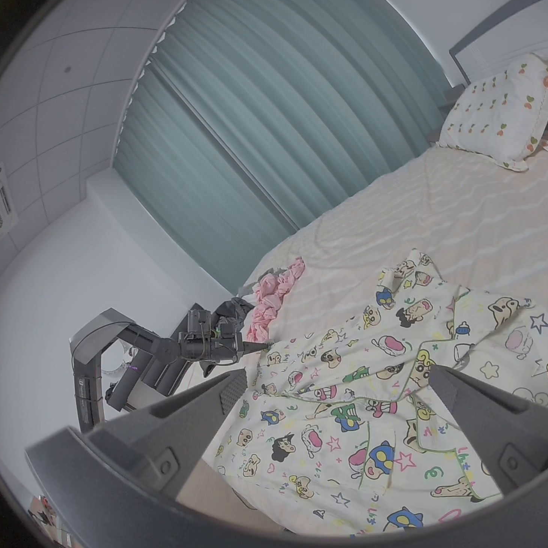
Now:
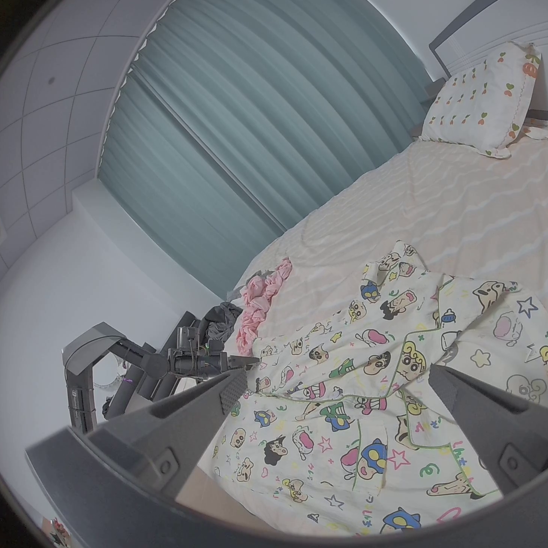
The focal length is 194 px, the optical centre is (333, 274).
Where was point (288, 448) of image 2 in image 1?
[296, 445]
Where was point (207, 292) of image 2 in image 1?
[218, 286]
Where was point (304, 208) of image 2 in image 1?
[317, 208]
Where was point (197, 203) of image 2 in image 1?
[211, 198]
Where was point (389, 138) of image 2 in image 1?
[406, 142]
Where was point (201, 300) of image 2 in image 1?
[211, 293]
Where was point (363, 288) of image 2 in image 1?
[378, 294]
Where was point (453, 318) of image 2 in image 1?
[467, 331]
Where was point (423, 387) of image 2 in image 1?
[431, 394]
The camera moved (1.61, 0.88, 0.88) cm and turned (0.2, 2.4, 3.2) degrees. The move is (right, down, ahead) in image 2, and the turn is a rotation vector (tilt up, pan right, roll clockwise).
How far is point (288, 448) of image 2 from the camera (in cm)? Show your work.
In image 1: (296, 445)
Lens distortion: too large to triangulate
Depth by eye ~ 24.2 cm
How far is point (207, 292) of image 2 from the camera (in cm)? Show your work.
In image 1: (218, 286)
Lens distortion: too large to triangulate
Depth by eye ~ 242.7 cm
